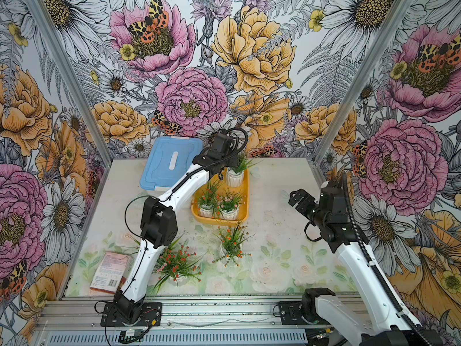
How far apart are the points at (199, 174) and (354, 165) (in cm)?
75.5
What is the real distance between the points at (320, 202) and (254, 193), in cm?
48.3
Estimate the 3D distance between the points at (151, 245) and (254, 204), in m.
0.58
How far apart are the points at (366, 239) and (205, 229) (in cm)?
58.9
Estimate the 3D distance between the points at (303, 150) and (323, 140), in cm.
11.7
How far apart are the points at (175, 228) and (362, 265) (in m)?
0.45
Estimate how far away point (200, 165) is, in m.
0.69
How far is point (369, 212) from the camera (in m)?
0.90
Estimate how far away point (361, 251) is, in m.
0.49
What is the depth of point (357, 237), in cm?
49.7
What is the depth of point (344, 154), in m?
1.05
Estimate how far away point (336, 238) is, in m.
0.54
